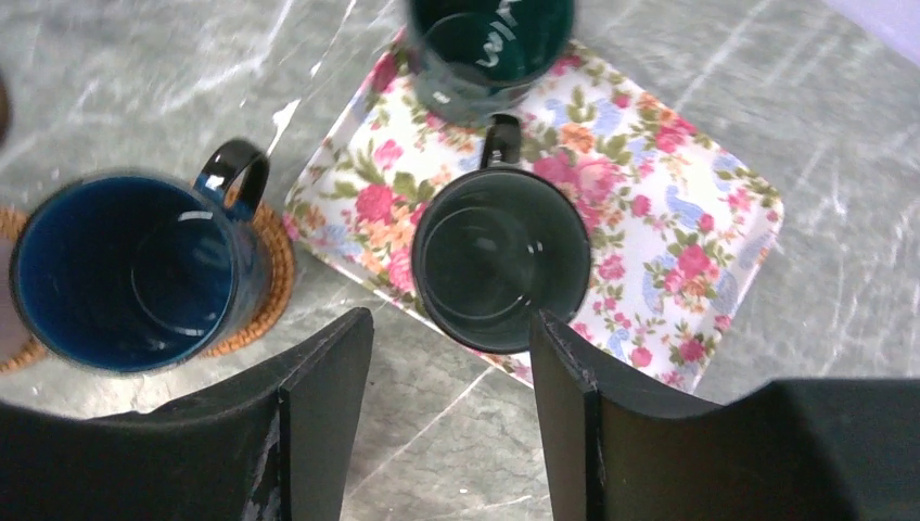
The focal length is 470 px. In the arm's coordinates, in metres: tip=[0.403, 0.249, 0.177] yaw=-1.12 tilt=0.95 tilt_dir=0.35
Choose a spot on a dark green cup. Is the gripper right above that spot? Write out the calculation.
Dark green cup: at (499, 243)
Where the gripper would land: (435, 308)
Offset right in the picture ≈ 0.046 m
Offset up in the picture ≈ 0.039 m
Picture right, in the arm's axes = (cos(yaw), sin(yaw)) = (cos(-1.12), sin(-1.12)) = (0.436, -0.900)
Picture up, in the arm's axes = (-sin(yaw), cos(yaw)) = (0.900, 0.436)
Move = offset right × picture right + offset up × picture up = 0.046 × (0.436, -0.900) + 0.039 × (0.900, 0.436) = (0.055, -0.024) m
New position = tip + move = (0.403, 0.249) + (0.055, -0.024) = (0.458, 0.225) m
Distance to move = √(0.055² + (-0.024)²) = 0.060 m
Lined up (within 0.02 m)? 0.060 ≥ 0.02, so no
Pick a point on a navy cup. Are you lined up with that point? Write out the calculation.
Navy cup: at (142, 263)
Where the gripper would land: (435, 308)
Offset right in the picture ≈ -0.164 m
Offset up in the picture ≈ 0.025 m
Picture right, in the arm's axes = (cos(yaw), sin(yaw)) = (cos(-1.12), sin(-1.12)) = (0.436, -0.900)
Picture up, in the arm's axes = (-sin(yaw), cos(yaw)) = (0.900, 0.436)
Move = offset right × picture right + offset up × picture up = -0.164 × (0.436, -0.900) + 0.025 × (0.900, 0.436) = (-0.049, 0.159) m
New position = tip + move = (0.403, 0.249) + (-0.049, 0.159) = (0.354, 0.408) m
Distance to move = √((-0.049)² + 0.159²) = 0.166 m
Lined up (within 0.02 m)? 0.166 ≥ 0.02, so no
